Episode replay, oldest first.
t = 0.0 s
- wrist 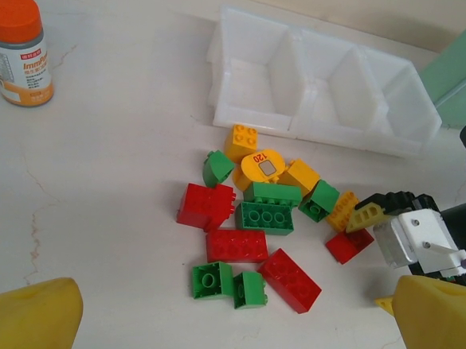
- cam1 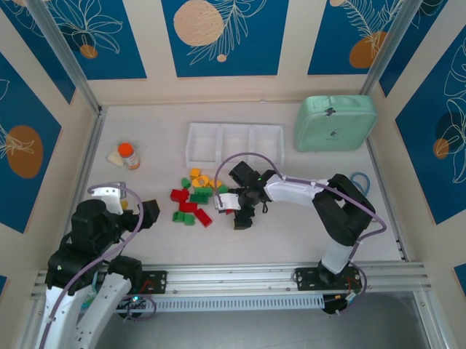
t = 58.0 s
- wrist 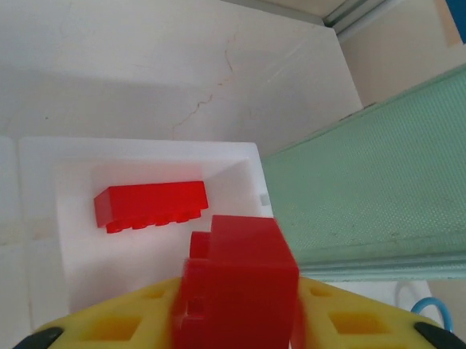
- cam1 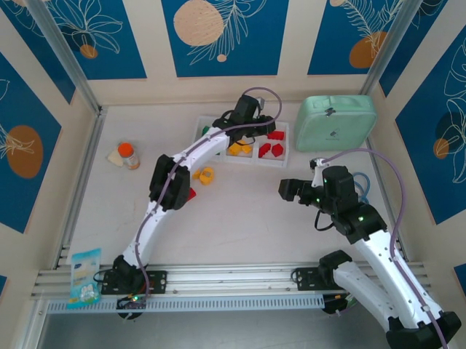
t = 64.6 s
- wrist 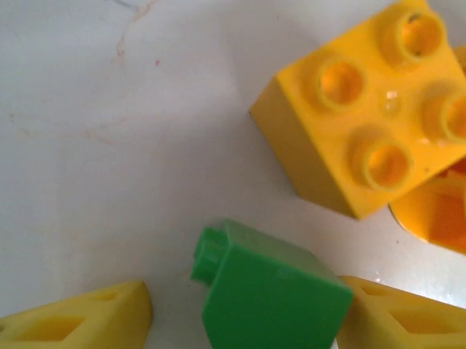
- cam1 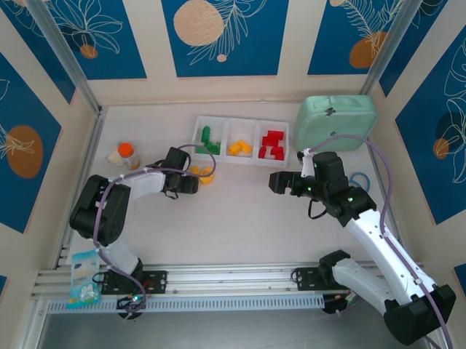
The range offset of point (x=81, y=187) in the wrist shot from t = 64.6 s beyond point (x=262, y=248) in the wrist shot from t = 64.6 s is 2.1 cm.
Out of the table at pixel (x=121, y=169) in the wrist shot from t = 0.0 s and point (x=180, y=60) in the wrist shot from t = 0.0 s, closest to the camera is the table at pixel (x=121, y=169) in the wrist shot from t = 0.0 s.
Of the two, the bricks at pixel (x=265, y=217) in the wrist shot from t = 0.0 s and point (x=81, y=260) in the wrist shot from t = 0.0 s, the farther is the bricks at pixel (x=265, y=217) in the wrist shot from t = 0.0 s.
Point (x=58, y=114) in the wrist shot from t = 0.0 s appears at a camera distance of 35.7 cm.
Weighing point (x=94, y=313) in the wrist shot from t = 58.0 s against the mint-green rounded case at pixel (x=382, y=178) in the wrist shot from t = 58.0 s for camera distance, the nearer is point (x=94, y=313) in the wrist shot from t = 58.0 s.
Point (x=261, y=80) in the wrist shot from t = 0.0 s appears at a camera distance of 50.8 cm.
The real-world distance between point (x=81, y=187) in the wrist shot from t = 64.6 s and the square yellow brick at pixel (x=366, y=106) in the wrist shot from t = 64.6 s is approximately 7.8 cm.
